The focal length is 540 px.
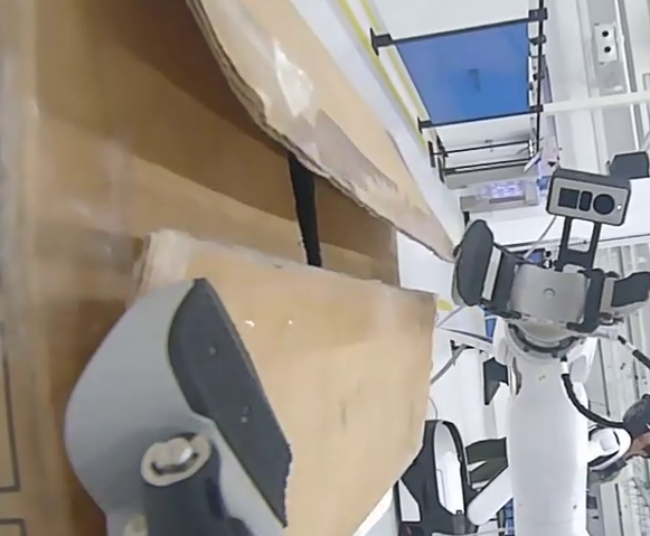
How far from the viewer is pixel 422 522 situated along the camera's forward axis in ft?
8.887

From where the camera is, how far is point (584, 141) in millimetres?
5886

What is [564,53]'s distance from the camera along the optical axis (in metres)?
5.790

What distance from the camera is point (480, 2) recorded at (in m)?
2.949

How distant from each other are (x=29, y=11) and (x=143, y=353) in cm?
7.8

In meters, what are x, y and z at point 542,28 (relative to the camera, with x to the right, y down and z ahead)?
(1.321, -1.525, 3.191)

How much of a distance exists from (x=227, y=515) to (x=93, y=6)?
0.124m

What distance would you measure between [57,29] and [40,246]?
0.160 feet

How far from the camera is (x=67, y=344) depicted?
12.4 centimetres

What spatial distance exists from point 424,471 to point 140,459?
2.789 m

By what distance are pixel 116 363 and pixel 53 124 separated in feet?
0.197

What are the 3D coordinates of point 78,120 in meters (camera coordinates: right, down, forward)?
(-0.053, -0.032, 0.138)

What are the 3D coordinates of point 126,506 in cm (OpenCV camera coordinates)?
(-3.0, 3.7, 9.1)

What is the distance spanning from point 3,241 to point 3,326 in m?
0.016

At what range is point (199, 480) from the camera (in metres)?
0.081

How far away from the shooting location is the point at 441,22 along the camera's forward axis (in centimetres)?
315.4

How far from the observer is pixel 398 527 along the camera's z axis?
2.832 m

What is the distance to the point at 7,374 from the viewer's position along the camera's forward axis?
0.384 feet
